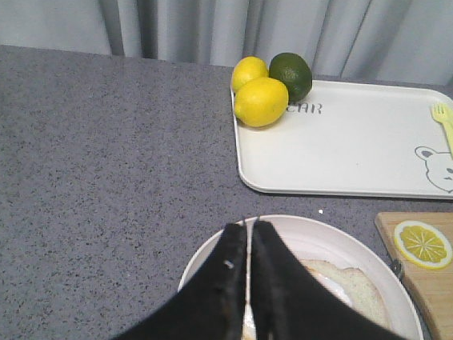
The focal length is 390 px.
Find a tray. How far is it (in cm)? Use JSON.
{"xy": [358, 138], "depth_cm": 55.6}
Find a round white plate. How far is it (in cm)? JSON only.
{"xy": [312, 240], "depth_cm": 38.9}
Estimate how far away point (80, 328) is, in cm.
31.0
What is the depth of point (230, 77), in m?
0.649
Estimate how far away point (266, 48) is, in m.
0.696
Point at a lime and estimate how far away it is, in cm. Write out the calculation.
Position in the image: (289, 68)
Endpoints: (276, 55), (307, 93)
Size in the image = sqrt((307 - 276)**2 + (93 - 55)**2) = 49 px
Physical size ~ 7.4 cm
Distance from the camera = focal length * physical size / size in the image = 390 * 7.4 / 49 = 58.9 cm
